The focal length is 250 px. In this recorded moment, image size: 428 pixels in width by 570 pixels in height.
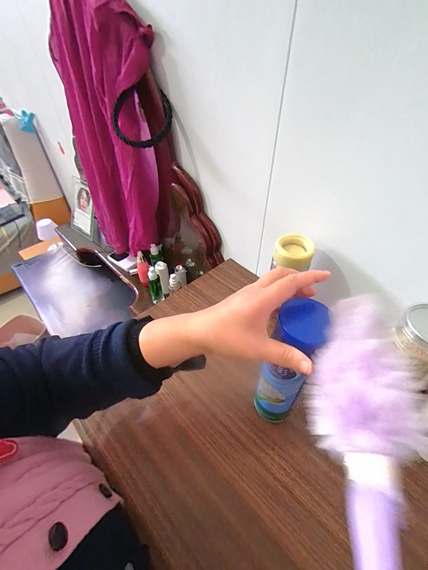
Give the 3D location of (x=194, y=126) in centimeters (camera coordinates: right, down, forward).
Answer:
(-4.8, -38.9, 62.2)

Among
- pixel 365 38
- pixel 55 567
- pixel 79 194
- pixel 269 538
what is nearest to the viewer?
pixel 55 567

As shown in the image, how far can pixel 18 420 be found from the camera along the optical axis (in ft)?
0.870

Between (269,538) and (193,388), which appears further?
(193,388)

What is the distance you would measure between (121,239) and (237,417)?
0.836 meters

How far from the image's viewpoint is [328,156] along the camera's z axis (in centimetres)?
48.8

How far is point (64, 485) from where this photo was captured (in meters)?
0.226

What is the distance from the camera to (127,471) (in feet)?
1.224

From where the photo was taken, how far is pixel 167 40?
0.499 meters

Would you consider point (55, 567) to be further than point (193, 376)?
No

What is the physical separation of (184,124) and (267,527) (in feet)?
2.590

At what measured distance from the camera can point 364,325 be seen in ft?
0.760

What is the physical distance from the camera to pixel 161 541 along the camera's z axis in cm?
32.2

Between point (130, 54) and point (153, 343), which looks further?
point (130, 54)

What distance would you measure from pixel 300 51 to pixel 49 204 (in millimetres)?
2023

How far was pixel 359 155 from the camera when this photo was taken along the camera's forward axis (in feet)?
1.538

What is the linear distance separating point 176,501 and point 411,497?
1.080 ft

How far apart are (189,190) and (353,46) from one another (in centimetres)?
43.8

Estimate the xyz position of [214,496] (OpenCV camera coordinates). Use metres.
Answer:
(0.000, 0.294, 0.351)

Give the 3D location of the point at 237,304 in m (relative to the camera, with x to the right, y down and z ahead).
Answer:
(0.025, 0.020, 0.268)

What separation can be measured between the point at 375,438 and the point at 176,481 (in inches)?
12.01

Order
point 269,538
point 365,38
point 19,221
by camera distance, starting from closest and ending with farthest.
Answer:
point 269,538 → point 365,38 → point 19,221

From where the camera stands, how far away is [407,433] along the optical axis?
0.171 meters
